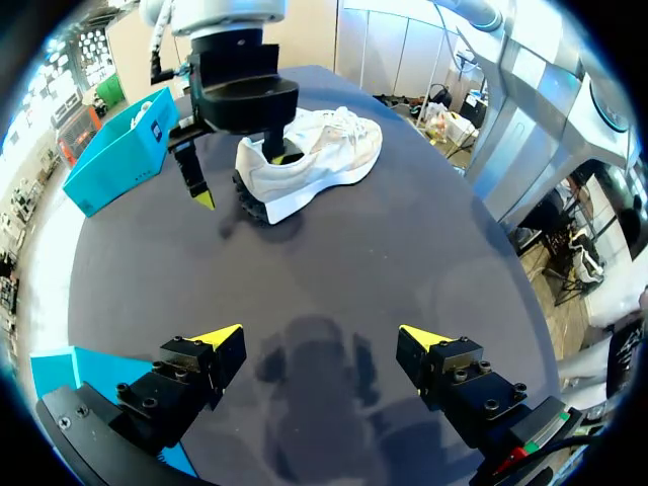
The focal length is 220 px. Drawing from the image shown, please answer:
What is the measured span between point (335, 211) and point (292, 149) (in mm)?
115

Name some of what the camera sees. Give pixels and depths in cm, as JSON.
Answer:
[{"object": "sneaker", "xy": [325, 153], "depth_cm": 27.2}]

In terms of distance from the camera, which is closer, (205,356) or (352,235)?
(205,356)

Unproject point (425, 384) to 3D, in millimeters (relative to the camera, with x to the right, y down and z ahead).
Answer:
(45, 59, 71)

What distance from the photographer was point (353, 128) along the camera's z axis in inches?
11.22

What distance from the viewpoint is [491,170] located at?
503mm

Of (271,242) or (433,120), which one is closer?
(271,242)

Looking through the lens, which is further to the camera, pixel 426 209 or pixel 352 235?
pixel 426 209

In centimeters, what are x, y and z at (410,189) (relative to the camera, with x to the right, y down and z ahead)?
(15.8, -10.4, 35.0)

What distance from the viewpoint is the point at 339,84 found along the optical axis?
2.013 feet

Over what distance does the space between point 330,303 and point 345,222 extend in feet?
0.400

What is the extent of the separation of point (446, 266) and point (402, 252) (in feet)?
0.242

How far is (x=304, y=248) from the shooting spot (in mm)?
289

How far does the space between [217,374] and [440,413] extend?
0.910 ft

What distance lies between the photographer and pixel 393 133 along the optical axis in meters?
0.444

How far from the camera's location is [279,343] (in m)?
0.229

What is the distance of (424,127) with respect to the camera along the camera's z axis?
183.7cm

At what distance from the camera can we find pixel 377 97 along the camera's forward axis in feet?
6.784
